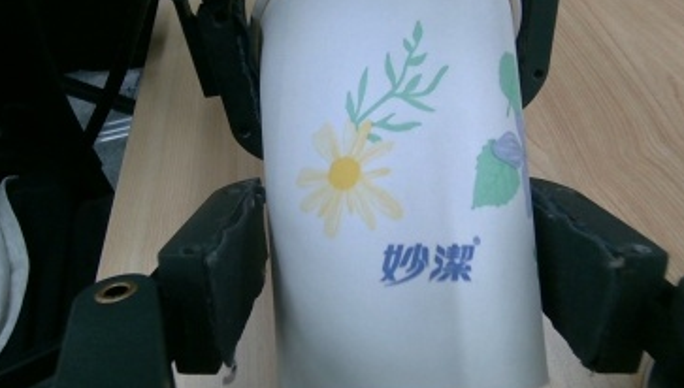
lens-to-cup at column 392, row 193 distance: 6.7 cm
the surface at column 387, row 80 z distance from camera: 7.0 cm
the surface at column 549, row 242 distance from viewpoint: 7.7 cm
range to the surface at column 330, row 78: 7.2 cm
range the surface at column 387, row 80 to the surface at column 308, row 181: 2.2 cm
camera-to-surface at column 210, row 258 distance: 6.6 cm
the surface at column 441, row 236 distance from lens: 6.6 cm
